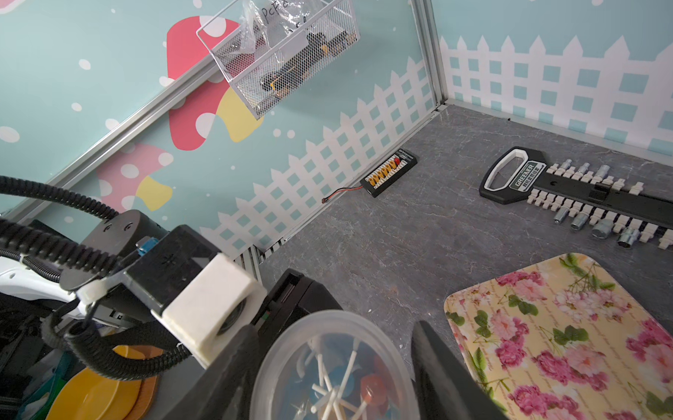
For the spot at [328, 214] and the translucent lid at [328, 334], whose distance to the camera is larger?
Ranking the spot at [328, 214] and the translucent lid at [328, 334] by depth, the farther comes out as the spot at [328, 214].

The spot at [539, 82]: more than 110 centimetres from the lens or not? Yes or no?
No

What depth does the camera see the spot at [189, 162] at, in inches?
The distance from the camera to the spot at [189, 162] is 23.1 inches.

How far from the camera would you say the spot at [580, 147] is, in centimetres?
Seen from the camera, the spot at [580, 147] lies at a depth of 48.2 centimetres.

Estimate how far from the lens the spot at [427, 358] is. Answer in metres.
The spot at [427, 358] lies at roughly 0.082 metres from the camera.

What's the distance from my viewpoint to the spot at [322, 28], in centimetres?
The distance between the lens and the spot at [322, 28] is 43.5 centimetres.

